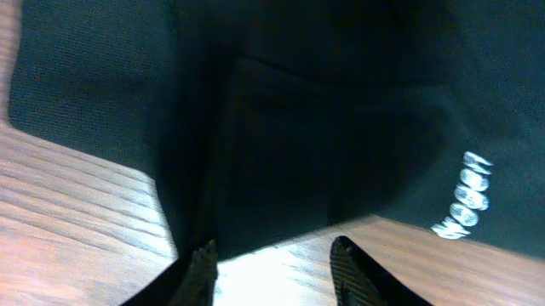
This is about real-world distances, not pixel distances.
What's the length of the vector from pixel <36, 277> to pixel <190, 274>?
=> Best guess: 0.128 meters.
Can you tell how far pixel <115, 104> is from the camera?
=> Its depth is about 0.113 meters.
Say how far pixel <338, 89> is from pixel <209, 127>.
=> Approximately 0.059 meters.
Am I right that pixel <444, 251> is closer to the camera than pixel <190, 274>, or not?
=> no
